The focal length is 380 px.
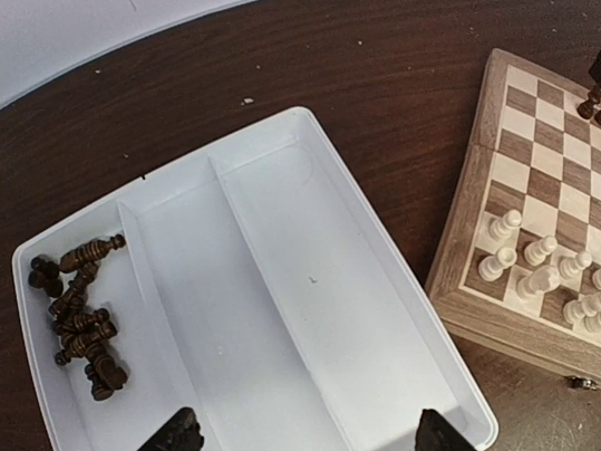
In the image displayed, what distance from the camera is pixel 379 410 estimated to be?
0.222 metres

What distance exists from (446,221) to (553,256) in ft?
0.288

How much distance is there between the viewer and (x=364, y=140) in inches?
12.30

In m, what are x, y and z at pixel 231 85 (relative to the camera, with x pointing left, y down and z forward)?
(0.069, -0.139, 0.352)

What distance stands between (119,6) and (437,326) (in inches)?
19.24

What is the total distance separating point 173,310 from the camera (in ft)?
0.851

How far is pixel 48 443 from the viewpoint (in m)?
0.221

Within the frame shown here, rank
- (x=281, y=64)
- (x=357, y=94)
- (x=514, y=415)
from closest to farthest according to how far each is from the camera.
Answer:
(x=514, y=415) → (x=357, y=94) → (x=281, y=64)

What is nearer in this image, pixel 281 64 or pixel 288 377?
pixel 288 377

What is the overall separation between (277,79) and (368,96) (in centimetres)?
9.1

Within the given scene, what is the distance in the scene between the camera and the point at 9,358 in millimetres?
252

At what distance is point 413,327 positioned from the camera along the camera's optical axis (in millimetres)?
243

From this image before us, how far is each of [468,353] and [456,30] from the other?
35.0 centimetres

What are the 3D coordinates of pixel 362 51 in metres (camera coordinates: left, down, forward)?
(-0.065, -0.181, 0.360)

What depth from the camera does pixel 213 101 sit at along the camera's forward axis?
34.5 cm

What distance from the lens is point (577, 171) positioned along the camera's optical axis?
259 mm

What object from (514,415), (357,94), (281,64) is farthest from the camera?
(281,64)

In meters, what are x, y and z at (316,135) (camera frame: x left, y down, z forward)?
(-0.012, -0.067, 0.274)

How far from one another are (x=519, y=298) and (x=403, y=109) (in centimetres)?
19.3

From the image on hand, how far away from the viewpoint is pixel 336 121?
32.3 cm

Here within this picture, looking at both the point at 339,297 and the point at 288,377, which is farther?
the point at 339,297

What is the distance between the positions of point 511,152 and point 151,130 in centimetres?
32.5

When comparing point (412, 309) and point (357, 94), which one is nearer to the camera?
point (412, 309)
